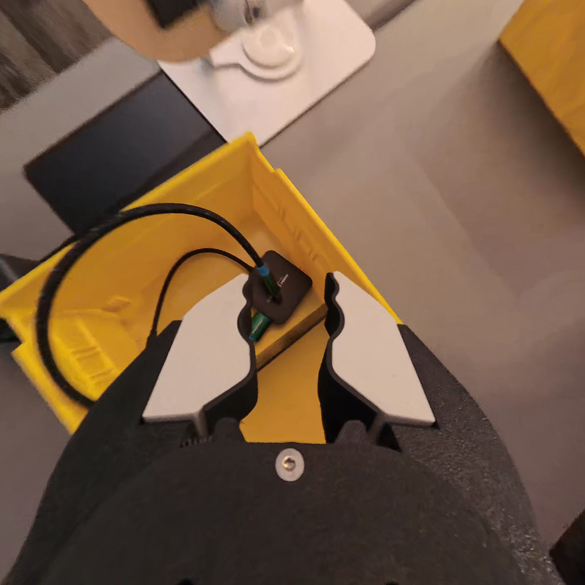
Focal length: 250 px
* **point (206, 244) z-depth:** 10 inches.
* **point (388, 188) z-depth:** 11 inches.
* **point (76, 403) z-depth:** 6 inches.
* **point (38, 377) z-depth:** 6 inches.
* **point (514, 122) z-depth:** 12 inches.
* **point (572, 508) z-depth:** 11 inches.
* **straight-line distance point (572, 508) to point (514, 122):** 18 inches.
